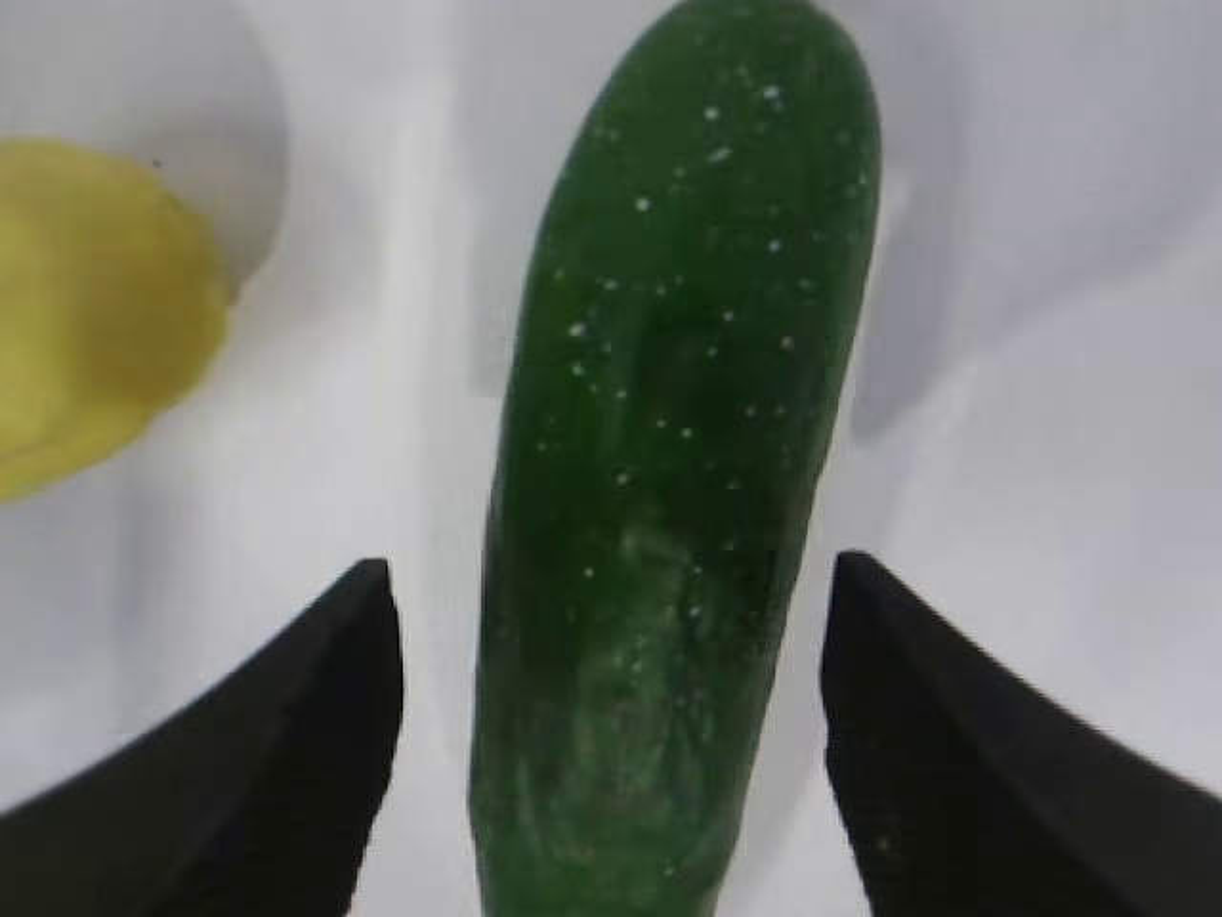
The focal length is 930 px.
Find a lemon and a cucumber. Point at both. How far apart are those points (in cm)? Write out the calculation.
Lemon: at (84, 314), depth ≈ 11.7 cm
Cucumber: at (669, 478), depth ≈ 11.3 cm
Difference in the image plane ≈ 7.5 cm
Depth difference = 11.7 - 11.3 = 0.4 cm
Total distance = sqrt(difference in the image plane^2 + depth difference^2) = sqrt(7.5^2 + 0.4^2) = 7.5 cm
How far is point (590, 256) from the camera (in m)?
0.113
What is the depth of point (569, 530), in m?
0.118
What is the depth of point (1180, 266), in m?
0.137
